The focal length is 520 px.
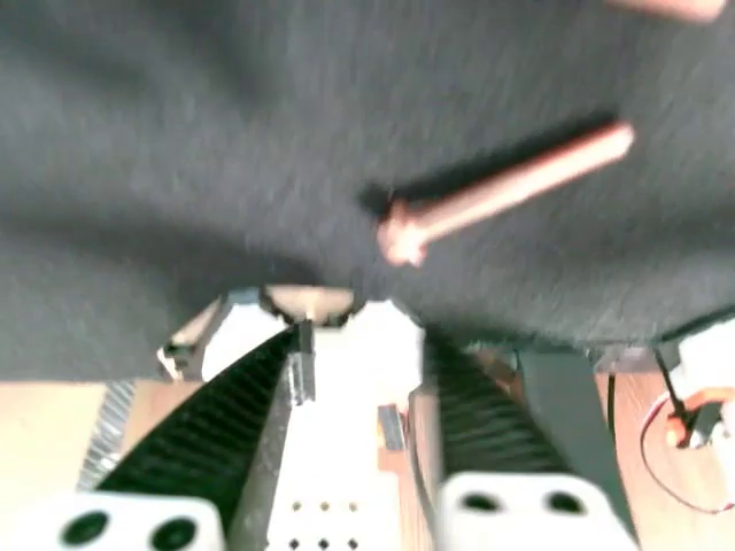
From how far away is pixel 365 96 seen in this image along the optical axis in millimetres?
131

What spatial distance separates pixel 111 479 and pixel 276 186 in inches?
3.90

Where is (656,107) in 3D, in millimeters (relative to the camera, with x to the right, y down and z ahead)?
(77, -44, 139)

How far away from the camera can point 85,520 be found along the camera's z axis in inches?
2.80

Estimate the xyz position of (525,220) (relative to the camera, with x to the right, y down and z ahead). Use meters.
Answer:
(0.054, -0.018, 0.178)

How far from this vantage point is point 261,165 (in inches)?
6.01

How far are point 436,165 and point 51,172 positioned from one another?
0.11 m

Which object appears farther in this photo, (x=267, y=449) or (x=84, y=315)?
(x=84, y=315)

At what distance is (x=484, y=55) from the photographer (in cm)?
12.6

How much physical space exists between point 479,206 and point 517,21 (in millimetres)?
50

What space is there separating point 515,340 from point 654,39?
158 millimetres

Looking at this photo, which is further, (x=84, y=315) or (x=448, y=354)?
(x=84, y=315)

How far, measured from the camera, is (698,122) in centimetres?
14.3

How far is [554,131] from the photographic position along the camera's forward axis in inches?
5.67

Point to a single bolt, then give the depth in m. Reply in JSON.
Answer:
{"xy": [507, 191], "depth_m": 0.147}

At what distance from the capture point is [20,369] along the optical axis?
0.26 metres

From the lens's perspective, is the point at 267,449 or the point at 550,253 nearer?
the point at 267,449

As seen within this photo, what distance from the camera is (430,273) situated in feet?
0.67
